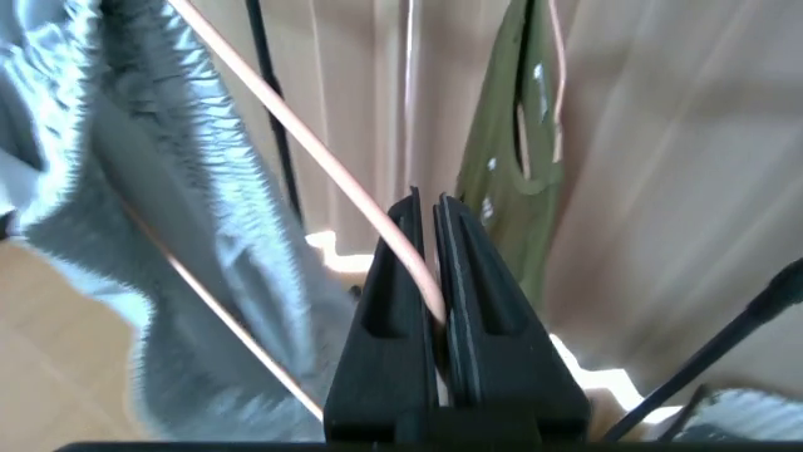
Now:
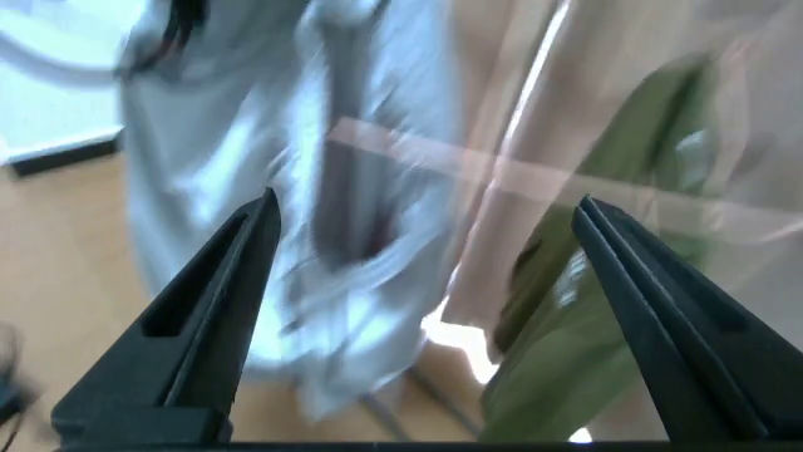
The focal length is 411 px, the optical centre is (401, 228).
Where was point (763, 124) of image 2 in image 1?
[624, 22]
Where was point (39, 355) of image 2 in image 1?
out of view
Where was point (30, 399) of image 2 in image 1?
out of view
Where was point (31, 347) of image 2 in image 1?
out of view
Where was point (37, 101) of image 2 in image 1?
out of view
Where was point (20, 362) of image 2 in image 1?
out of view
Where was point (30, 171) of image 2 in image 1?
out of view
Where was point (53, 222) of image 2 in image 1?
out of view
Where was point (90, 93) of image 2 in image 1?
out of view
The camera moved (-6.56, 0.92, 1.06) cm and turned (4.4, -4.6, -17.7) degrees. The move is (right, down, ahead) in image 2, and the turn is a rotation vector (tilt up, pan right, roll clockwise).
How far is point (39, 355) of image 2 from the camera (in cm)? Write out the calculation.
Match in image 1: out of view, so can't triangulate
Depth by eye ≈ 110.5 cm
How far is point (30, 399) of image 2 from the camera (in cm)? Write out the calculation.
Match in image 1: out of view, so can't triangulate
Depth by eye ≈ 102.0 cm
